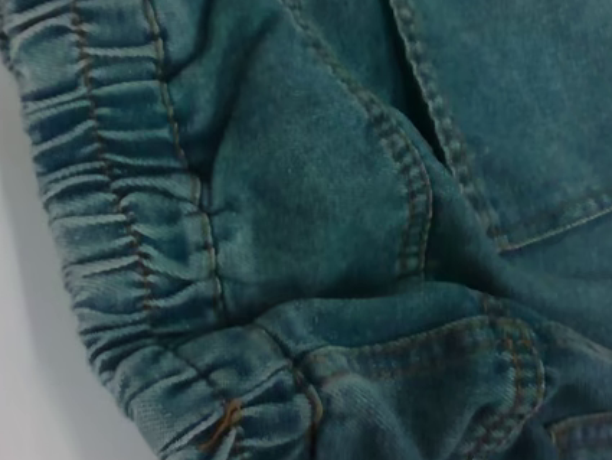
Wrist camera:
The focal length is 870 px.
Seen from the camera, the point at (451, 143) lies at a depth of 29 cm.
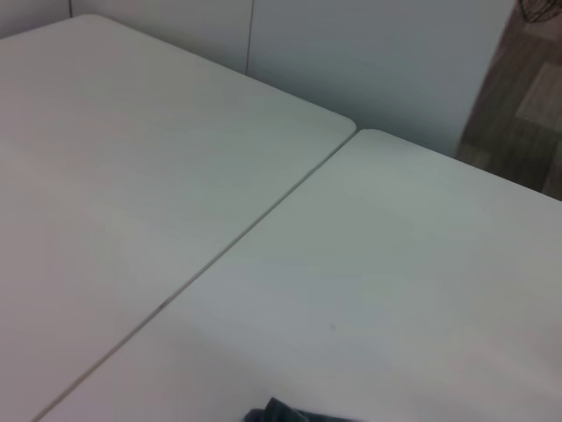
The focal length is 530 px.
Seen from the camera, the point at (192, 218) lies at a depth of 62 cm.
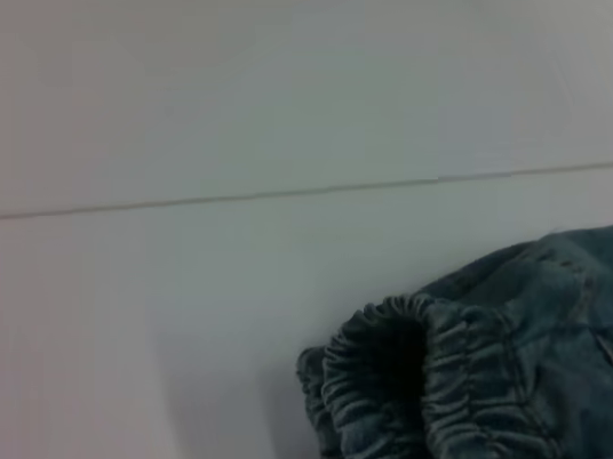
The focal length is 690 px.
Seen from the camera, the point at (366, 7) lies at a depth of 55 cm.
